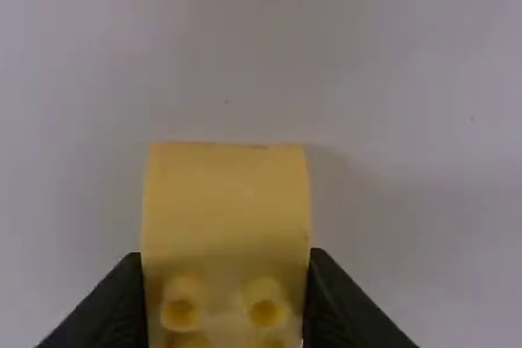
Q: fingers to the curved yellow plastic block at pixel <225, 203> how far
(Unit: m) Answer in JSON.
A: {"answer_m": 0.021}
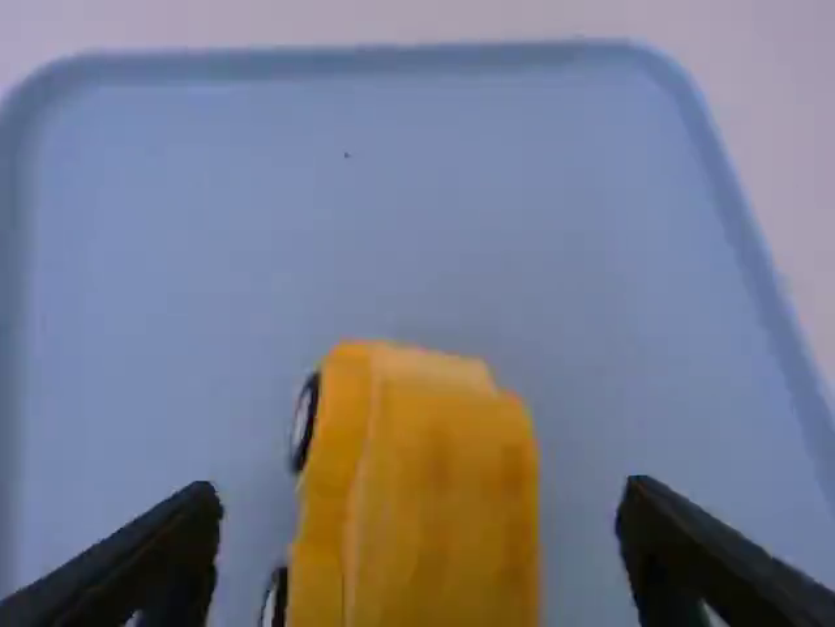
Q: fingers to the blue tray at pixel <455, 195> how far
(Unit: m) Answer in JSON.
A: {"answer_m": 0.138}
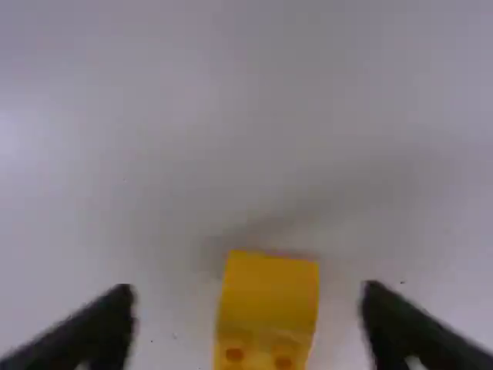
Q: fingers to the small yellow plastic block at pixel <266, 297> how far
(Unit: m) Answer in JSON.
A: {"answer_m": 0.006}
